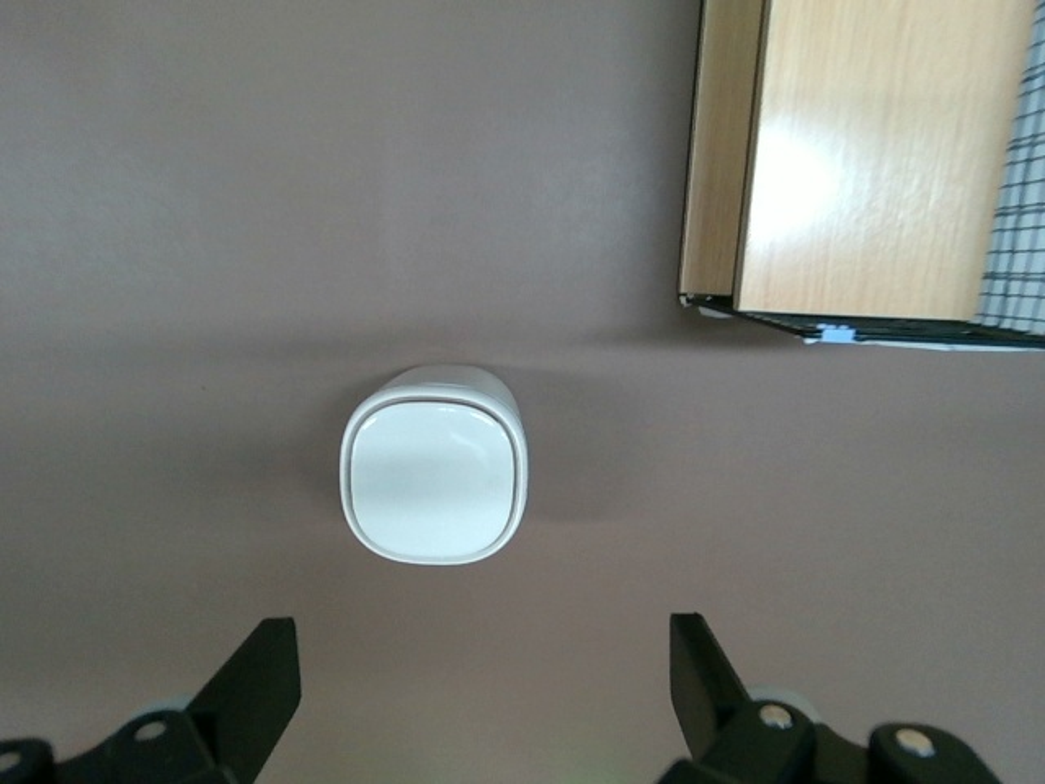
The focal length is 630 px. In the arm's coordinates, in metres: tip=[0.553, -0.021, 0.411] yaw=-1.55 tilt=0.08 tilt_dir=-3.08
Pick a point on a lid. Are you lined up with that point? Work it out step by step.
Lid: at (430, 498)
Going straight down, the gripper lands at: (519, 354)
Offset right in the picture ≈ -0.063 m
Offset up in the picture ≈ -0.081 m
Picture right, in the arm's axes = (cos(yaw), sin(yaw)) = (cos(-1.55), sin(-1.55)) = (0.021, -1.000)
Picture up, in the arm's axes = (-sin(yaw), cos(yaw)) = (1.000, 0.021)
Move = offset right × picture right + offset up × picture up = -0.063 × (0.021, -1.000) + (-0.081) × (1.000, 0.021) = (-0.082, 0.061) m
Goal = tip + move = (0.553, -0.021) + (-0.082, 0.061) = (0.471, 0.040) m
Distance to move = √((-0.082)² + 0.061²) = 0.102 m
Lined up (within 0.02 m)? 0.102 ≥ 0.02, so no
